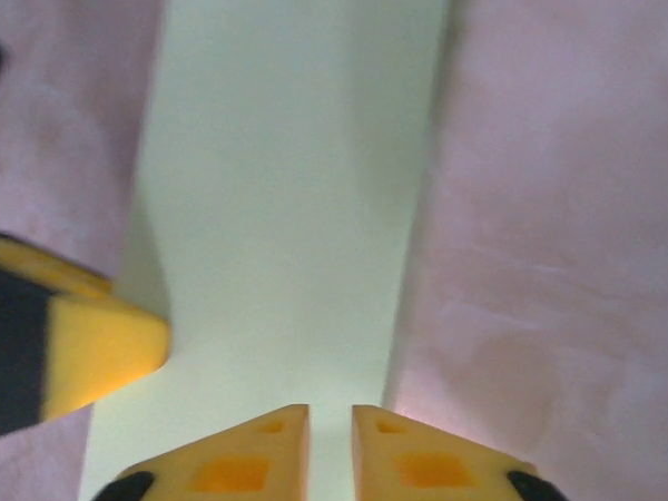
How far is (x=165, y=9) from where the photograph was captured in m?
0.164

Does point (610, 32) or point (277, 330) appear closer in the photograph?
point (610, 32)

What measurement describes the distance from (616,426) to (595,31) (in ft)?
0.252

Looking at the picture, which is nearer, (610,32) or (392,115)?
(610,32)

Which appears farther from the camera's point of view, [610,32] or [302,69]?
[302,69]

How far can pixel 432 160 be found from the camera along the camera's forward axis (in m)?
0.105

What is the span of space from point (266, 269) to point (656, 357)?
0.326 ft

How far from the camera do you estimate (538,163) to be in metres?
0.092

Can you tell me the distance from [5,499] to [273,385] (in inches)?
10.83

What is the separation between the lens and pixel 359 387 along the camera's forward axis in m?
0.118

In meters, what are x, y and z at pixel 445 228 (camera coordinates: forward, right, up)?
(0.104, 0.026, 0.005)

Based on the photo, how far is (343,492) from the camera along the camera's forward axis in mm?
121

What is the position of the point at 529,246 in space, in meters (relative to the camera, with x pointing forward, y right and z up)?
(0.093, 0.041, 0.001)

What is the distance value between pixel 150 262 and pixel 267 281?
4.7cm

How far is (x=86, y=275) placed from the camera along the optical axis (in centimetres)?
15.3

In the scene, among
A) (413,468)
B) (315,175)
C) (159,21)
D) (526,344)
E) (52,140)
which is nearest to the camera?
(413,468)

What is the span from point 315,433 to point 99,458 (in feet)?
0.281

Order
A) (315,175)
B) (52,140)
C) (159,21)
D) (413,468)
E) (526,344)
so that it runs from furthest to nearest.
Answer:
(52,140) > (159,21) > (315,175) > (526,344) > (413,468)

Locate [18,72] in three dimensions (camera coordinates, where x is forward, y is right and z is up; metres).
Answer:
(0.244, -0.177, 0.100)

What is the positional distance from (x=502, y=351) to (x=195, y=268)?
0.330 ft

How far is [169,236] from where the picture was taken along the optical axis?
0.153m

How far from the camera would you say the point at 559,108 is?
8.9cm

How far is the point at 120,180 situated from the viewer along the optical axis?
18.5 centimetres
